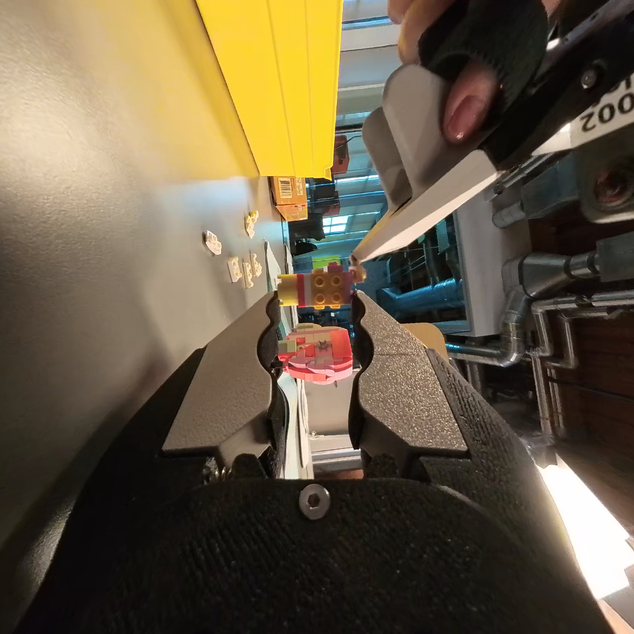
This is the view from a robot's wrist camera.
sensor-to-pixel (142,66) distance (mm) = 115
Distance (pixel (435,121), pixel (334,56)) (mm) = 177
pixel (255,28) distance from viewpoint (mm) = 202
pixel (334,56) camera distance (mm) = 221
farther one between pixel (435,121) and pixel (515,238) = pixel (515,238)
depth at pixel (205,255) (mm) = 160
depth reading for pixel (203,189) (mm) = 170
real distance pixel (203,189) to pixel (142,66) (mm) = 61
